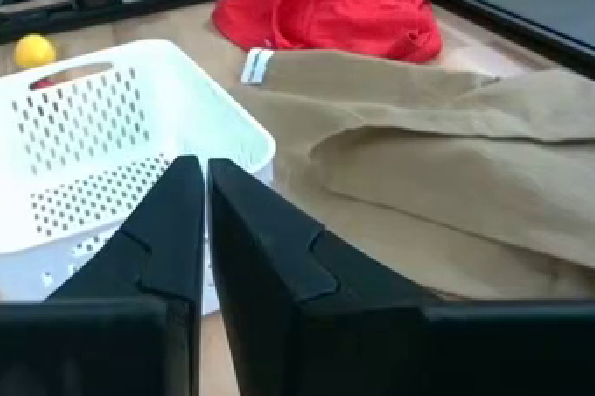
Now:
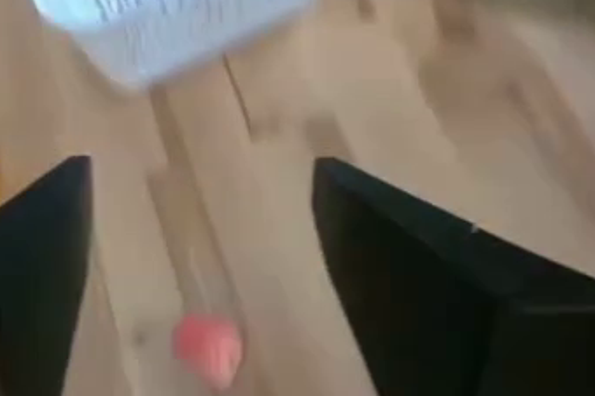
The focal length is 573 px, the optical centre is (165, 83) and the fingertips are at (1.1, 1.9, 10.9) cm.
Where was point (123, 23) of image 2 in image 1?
[36, 250]
